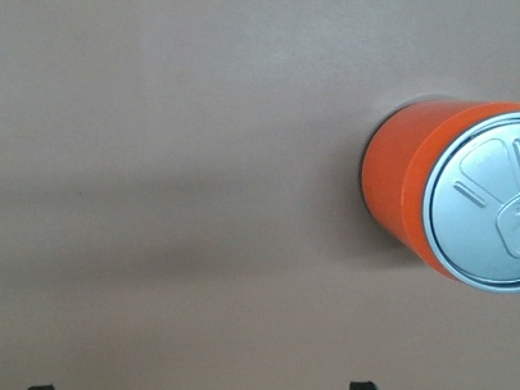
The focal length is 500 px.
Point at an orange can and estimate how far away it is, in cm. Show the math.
Location: (492, 187)
Opposite edges: (482, 287), (487, 101)
Size in pixels = √((487 − 482)² + (287 − 101)²) = 186 px
Real size ≈ 16.9 cm
Depth = focal length × real size ÷ size in pixels = 500 × 16.9 ÷ 186 = 45.4 cm
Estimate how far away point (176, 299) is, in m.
0.68
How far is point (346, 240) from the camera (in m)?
0.66
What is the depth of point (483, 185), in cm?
43.0
